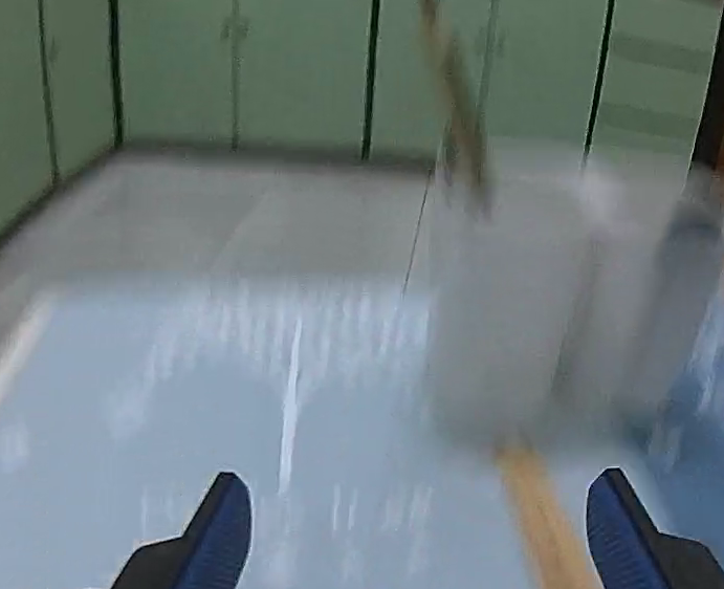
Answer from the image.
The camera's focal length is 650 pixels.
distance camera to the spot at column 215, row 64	210.1 cm
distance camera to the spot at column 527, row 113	201.0 cm
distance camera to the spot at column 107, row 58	209.0 cm
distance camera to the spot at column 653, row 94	188.9 cm
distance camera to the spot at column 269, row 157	228.6 cm
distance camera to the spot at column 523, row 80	195.5 cm
